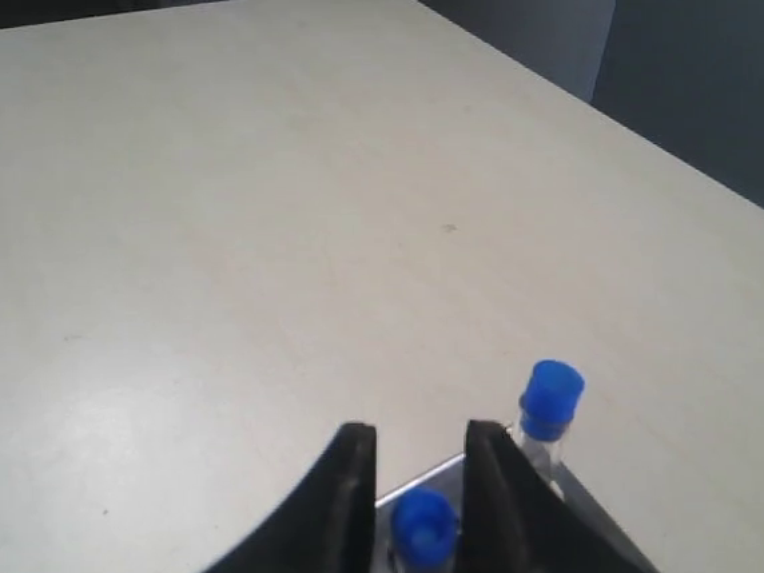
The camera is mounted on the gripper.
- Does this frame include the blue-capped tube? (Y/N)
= Y.
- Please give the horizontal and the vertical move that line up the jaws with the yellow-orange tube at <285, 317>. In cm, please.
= Yellow-orange tube not visible.
